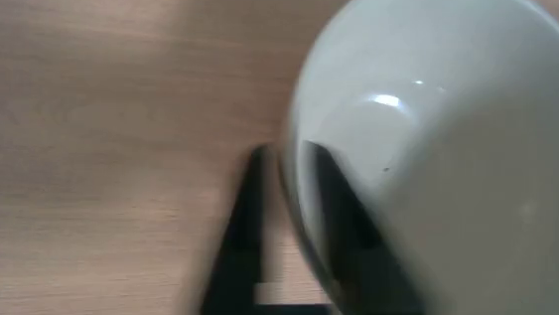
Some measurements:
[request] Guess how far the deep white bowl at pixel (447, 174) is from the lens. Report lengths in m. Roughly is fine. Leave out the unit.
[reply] 0.16
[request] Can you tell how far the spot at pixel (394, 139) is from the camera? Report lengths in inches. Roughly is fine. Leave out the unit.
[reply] 6
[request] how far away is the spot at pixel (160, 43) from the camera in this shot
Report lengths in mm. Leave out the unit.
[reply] 166
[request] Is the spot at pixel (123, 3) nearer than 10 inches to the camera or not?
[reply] Yes
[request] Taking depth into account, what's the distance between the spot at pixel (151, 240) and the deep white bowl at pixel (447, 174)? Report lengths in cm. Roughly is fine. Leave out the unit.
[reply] 15
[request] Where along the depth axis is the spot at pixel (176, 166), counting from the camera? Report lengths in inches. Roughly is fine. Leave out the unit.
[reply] 7
